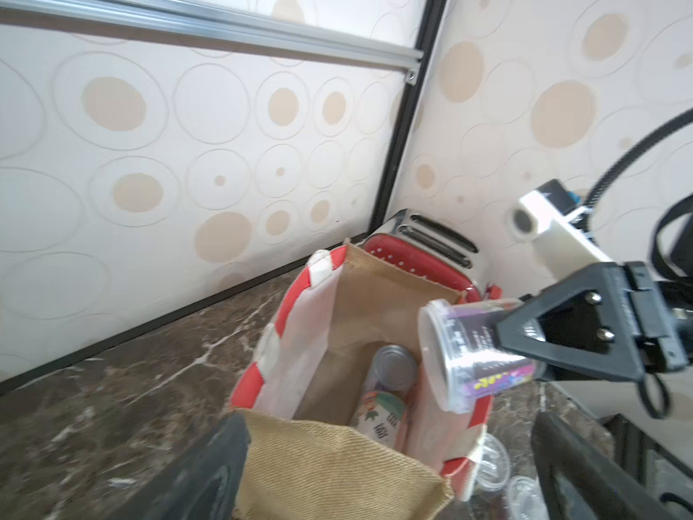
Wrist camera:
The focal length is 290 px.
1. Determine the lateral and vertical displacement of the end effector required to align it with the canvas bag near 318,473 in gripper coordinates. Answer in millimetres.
Left by 63 mm and down by 190 mm
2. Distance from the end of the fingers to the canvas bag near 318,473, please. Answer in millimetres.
About 220 mm
